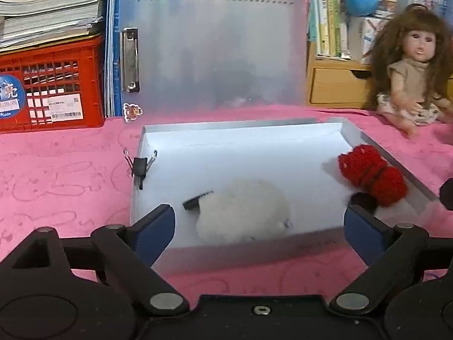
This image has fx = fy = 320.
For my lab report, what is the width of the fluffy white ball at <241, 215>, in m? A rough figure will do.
0.08m

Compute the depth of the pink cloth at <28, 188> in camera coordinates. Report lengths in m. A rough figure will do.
0.30m

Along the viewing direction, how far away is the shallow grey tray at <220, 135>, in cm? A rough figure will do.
43cm

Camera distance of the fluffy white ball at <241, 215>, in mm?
263mm

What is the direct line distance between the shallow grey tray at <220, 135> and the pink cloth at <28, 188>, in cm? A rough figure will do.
27cm

